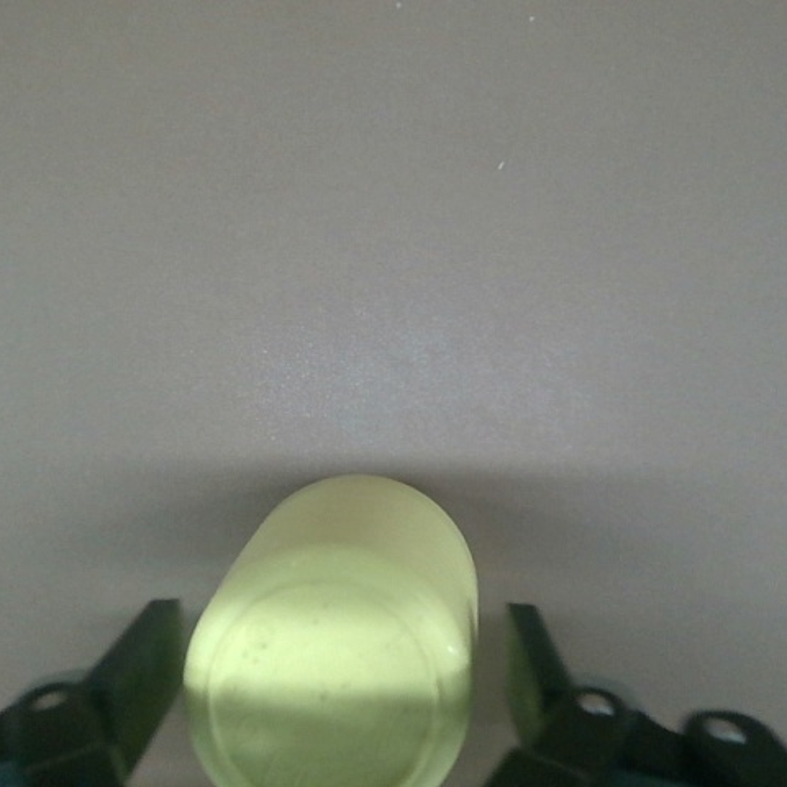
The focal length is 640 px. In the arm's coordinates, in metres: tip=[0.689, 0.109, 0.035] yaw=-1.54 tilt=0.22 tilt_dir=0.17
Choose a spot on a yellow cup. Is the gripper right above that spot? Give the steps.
Yellow cup: at (332, 641)
Where the gripper would land: (349, 627)
Gap right in the image ≈ 0.000 m
Gap up in the image ≈ 0.009 m, ignoring height (the point only appears below the landing spot because of the viewpoint)
Image right, in the arm's axes = (cos(yaw), sin(yaw)) = (cos(-1.54), sin(-1.54)) = (0.031, -1.000)
Image up, in the arm's axes = (-sin(yaw), cos(yaw)) = (1.000, 0.031)
Move = gap right × image right + gap up × image up = 0.000 × (0.031, -1.000) + 0.009 × (1.000, 0.031) = (0.009, 0.000) m
New position = tip + move = (0.689, 0.109) + (0.009, 0.000) = (0.698, 0.109) m
Distance to move = √(0.009² + 0.000²) = 0.009 m
Lined up (within 0.02 m)? 0.009 < 0.02, so yes
